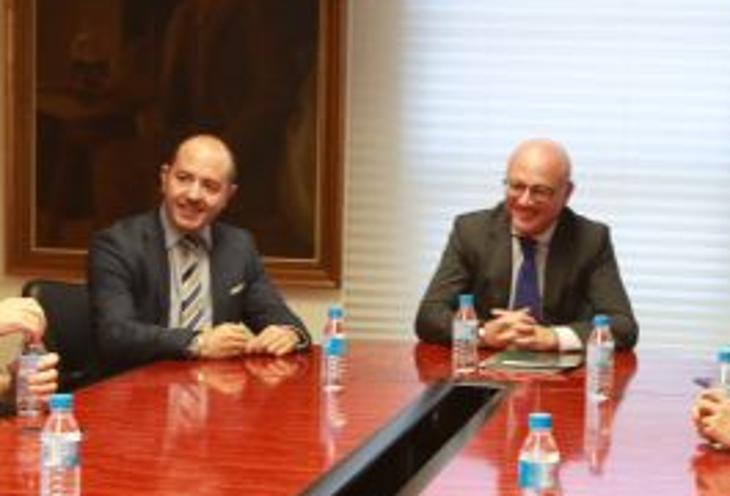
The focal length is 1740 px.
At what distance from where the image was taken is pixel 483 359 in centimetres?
489

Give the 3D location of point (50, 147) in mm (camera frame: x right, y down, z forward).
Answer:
(-1342, -427, 7525)

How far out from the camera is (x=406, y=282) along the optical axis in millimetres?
7360

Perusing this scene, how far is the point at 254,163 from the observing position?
7.37m

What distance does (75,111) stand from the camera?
24.6 feet

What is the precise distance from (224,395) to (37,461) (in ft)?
3.30

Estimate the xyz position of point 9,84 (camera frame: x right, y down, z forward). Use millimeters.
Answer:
(-1515, -696, 7525)

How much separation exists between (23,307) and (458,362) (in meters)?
1.25

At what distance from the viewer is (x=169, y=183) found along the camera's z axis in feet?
16.7

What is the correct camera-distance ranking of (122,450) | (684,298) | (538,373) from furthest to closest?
(684,298) → (538,373) → (122,450)

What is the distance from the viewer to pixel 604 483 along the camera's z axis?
3153 mm

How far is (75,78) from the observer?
749 cm

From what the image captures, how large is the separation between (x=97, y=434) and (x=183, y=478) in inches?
18.9

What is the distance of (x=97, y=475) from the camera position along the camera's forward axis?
10.1 ft

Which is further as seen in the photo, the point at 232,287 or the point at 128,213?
the point at 128,213

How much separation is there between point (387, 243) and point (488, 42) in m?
0.94

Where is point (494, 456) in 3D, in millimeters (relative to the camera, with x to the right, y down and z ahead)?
(254, 409, 3398)

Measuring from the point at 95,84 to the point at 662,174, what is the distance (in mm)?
2424

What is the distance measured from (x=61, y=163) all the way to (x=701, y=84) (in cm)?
272

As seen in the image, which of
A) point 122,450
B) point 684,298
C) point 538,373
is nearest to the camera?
point 122,450

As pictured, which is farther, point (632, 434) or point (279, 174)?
point (279, 174)

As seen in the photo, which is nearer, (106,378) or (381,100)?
(106,378)

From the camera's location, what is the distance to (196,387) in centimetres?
424
